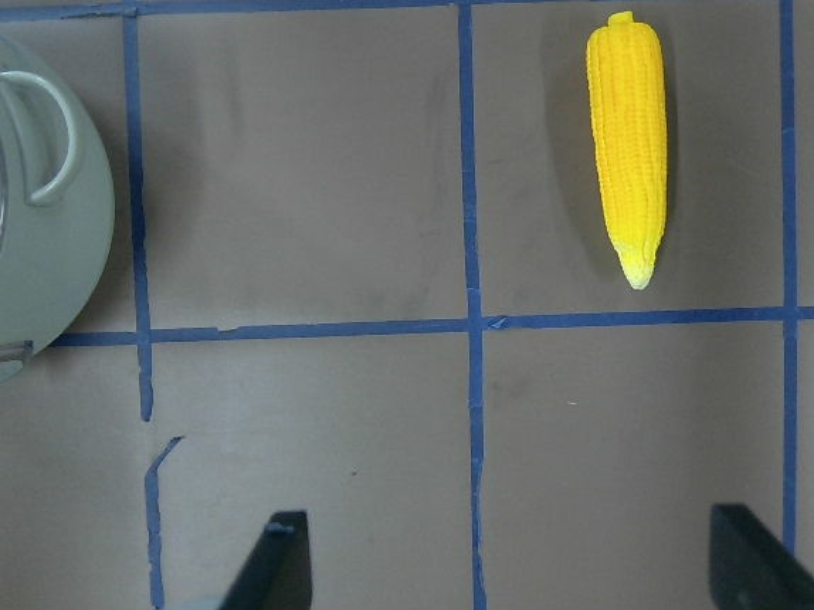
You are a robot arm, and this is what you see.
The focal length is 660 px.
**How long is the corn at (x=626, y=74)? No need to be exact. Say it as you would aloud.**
One hundred eighty-eight millimetres.

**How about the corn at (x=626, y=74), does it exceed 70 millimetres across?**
Nope.

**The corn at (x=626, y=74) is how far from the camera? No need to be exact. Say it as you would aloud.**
Four hundred thirty-six millimetres.

